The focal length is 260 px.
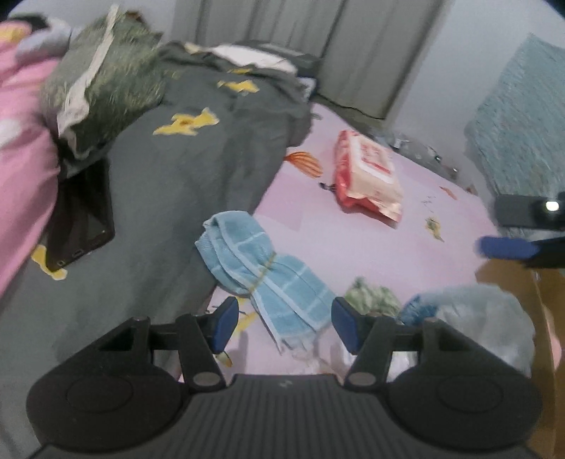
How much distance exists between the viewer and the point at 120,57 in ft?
0.968

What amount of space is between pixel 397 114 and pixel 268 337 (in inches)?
84.91

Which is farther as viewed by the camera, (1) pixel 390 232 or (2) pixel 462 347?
(1) pixel 390 232

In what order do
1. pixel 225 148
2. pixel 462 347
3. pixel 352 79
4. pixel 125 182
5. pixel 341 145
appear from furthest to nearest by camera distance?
pixel 352 79
pixel 341 145
pixel 225 148
pixel 125 182
pixel 462 347

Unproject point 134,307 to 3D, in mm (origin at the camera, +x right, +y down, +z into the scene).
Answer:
(-115, 50, 173)

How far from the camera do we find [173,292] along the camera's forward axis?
0.204m

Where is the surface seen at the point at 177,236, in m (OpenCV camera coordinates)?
(-0.096, -0.005, 0.219)

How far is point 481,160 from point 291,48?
1.722 metres

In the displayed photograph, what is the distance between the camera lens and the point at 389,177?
39.8 centimetres

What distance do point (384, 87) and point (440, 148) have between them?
2.328 feet

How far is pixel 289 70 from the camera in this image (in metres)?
0.559

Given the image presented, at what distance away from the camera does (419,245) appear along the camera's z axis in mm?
400

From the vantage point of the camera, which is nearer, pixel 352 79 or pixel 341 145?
pixel 341 145

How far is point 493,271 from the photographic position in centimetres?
35.3

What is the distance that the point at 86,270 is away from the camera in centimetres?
16.5

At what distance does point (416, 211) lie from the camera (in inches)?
18.26

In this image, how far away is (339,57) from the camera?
5.875 feet

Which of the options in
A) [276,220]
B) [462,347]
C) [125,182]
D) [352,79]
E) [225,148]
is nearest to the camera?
[462,347]

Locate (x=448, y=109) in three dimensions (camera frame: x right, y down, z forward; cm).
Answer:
(127.2, -103.3, 157.4)

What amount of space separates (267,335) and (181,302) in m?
0.083

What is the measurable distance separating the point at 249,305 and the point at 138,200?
0.144 m

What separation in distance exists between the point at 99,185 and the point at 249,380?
27.2 cm

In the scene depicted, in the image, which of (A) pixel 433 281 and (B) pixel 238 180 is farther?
(A) pixel 433 281
